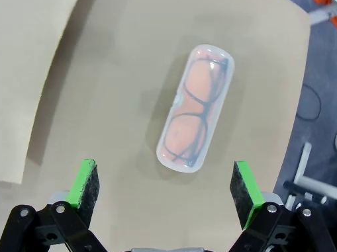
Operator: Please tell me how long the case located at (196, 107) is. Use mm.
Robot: 175 millimetres
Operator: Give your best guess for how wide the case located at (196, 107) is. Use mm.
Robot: 66 millimetres
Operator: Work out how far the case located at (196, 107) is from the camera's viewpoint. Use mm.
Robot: 316 millimetres
